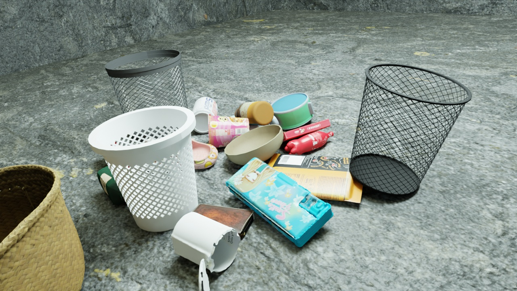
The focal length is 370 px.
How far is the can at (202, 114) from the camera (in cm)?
115.3
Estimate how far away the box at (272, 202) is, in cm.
72.3
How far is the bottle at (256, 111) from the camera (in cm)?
107.5
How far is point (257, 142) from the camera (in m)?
0.890
